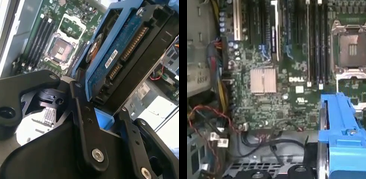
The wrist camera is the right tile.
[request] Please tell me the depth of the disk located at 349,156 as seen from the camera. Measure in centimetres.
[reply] 10.0 cm.
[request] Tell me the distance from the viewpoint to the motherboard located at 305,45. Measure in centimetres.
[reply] 44.5 cm.
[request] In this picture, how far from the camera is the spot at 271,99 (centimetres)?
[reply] 47.0 cm.
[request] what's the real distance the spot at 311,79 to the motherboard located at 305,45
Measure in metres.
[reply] 0.060 m.
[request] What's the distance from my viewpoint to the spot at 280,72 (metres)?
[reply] 0.460 m.
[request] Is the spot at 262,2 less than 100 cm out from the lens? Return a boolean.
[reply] True
